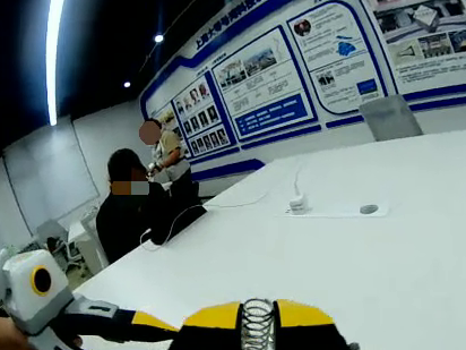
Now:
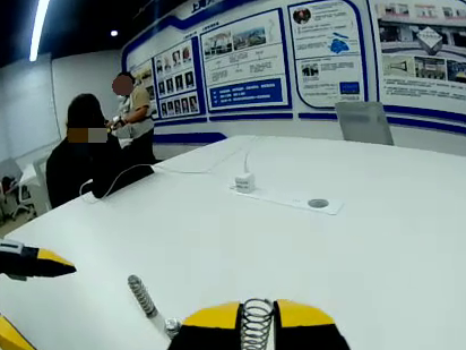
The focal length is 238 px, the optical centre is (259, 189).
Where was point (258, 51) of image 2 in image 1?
[271, 72]
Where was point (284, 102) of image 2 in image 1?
[309, 116]
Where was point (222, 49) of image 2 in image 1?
[236, 78]
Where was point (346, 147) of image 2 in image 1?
[380, 148]
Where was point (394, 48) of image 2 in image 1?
[396, 35]
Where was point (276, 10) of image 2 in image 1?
[277, 28]
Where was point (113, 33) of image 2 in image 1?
[126, 84]
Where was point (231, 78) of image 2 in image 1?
[253, 104]
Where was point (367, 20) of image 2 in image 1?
[363, 16]
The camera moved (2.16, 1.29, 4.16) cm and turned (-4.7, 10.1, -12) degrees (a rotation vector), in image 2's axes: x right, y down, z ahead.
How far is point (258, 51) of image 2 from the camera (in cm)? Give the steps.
In image 1: (271, 72)
Lens distortion: too large to triangulate
Depth ~ 220.1 cm
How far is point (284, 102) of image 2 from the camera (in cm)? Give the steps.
In image 1: (309, 116)
Lens distortion: too large to triangulate
Depth ~ 230.7 cm
